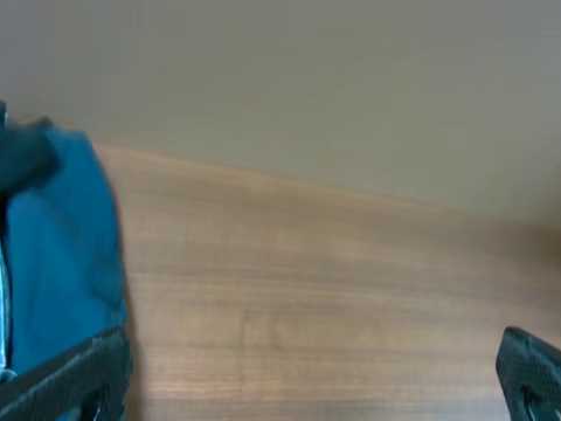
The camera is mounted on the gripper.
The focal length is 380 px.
How far sideways must you move the gripper to be aligned with the dark blue garment at (x=61, y=234)? Measure in meters. Answer: 0.240 to the left
